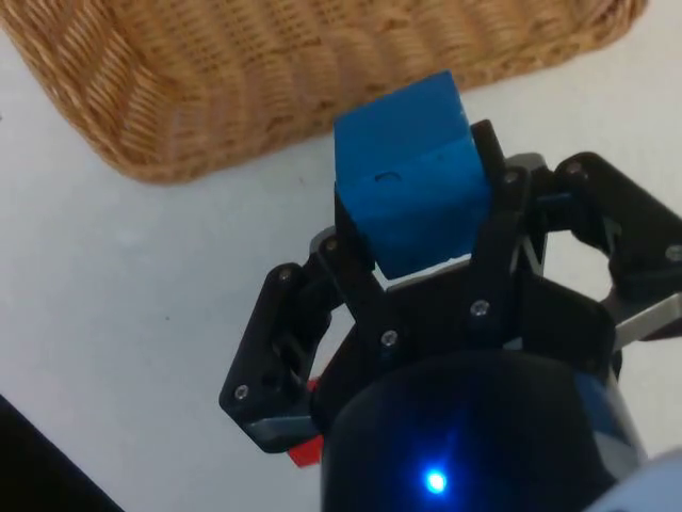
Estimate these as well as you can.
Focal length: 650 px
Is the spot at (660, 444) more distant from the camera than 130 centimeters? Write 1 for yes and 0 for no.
0
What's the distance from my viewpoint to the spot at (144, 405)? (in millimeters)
579 millimeters
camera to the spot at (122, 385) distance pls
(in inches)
22.1 inches
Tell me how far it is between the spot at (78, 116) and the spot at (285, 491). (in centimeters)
45.6 centimeters
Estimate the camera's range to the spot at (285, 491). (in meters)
0.668 meters
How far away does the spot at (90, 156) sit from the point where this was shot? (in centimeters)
42.3 centimeters
